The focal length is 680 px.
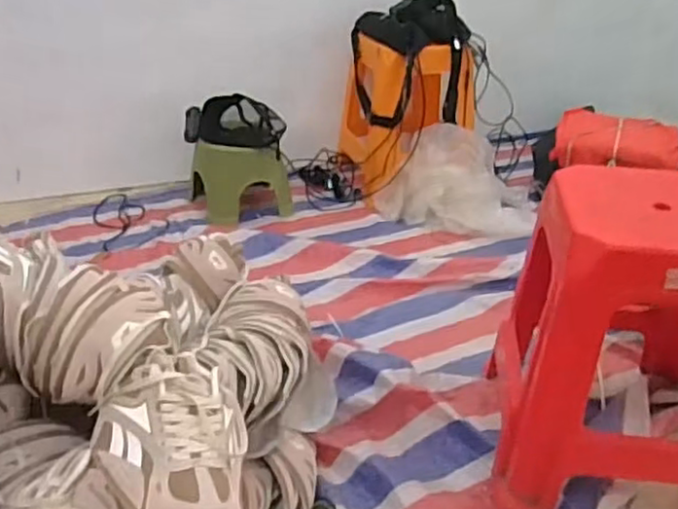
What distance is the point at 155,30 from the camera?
1.99m

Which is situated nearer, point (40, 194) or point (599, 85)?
point (40, 194)

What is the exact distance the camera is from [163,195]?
1.98m

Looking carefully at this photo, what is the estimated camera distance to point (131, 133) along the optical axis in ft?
6.78

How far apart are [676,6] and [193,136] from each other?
1568mm

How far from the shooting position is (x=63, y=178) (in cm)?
200.3

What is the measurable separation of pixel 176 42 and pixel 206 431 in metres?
1.60

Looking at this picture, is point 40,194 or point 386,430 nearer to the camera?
point 386,430

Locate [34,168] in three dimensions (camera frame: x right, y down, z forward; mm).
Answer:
(-859, -242, 1933)

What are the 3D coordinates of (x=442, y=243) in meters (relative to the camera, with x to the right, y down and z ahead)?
(0.279, -0.029, 1.840)

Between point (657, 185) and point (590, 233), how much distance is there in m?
0.19

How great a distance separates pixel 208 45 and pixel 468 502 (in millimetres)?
1533

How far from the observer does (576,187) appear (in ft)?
3.37

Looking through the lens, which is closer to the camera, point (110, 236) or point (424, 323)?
point (424, 323)

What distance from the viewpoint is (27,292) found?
75.9cm

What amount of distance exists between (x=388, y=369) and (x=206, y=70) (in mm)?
1249

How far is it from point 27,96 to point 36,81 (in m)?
0.05

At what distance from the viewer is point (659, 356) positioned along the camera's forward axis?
131.6 centimetres

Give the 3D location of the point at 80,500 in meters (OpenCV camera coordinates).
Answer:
(-0.249, 0.237, 0.666)

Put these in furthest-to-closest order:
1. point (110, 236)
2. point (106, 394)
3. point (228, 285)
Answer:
point (110, 236), point (228, 285), point (106, 394)

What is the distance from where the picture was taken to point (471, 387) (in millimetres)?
1280

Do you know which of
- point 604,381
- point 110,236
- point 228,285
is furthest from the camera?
point 110,236

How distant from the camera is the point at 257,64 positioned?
210.5 cm
